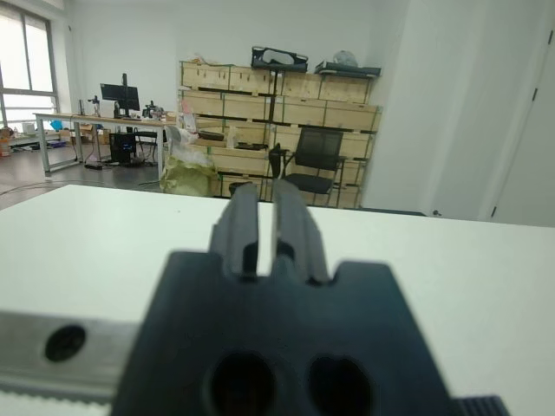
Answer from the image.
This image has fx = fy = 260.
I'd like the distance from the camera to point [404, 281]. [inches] 14.3 inches
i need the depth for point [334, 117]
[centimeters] 269.7 centimeters
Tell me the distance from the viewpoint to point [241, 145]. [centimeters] 291.9 centimeters
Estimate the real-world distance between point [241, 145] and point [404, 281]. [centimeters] 272.9 centimeters
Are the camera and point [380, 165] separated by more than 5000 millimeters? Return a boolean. False
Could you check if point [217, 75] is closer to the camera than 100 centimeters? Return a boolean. False
